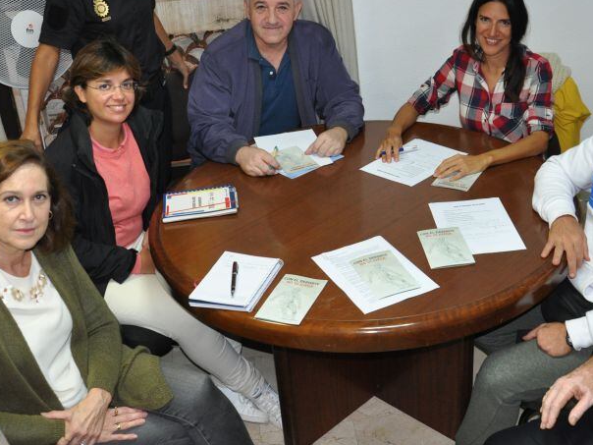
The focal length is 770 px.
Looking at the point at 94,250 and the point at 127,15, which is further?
the point at 127,15

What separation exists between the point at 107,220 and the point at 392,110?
210 cm

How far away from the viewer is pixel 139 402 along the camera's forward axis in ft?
7.23

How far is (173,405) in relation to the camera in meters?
2.20

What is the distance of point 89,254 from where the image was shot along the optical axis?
2485mm

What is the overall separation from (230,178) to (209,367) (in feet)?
2.16

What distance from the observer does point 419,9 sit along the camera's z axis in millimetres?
4015

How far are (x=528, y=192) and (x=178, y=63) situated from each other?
204cm

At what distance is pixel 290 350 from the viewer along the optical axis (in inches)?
95.6

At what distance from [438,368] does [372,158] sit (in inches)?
31.2

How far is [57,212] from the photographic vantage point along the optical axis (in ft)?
7.05

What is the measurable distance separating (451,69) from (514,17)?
1.16ft

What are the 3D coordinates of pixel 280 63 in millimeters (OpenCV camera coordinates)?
(-64, -644, 3114)

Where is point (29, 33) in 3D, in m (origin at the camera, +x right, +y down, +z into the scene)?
(-1.18, -0.84, 3.54)

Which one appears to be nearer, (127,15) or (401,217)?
(401,217)

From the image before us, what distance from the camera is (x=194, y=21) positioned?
423 cm

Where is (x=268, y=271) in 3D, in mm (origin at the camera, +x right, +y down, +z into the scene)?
(-75, 134, 2155)

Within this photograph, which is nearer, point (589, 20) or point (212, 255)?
point (212, 255)

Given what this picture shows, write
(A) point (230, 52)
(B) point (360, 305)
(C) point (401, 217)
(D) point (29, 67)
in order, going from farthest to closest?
(D) point (29, 67) → (A) point (230, 52) → (C) point (401, 217) → (B) point (360, 305)

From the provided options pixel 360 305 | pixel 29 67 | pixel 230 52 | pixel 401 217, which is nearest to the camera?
pixel 360 305

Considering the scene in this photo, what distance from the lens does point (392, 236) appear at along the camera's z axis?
7.48 feet

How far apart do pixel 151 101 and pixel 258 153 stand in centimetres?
77

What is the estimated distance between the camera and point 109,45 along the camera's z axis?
2.58 metres
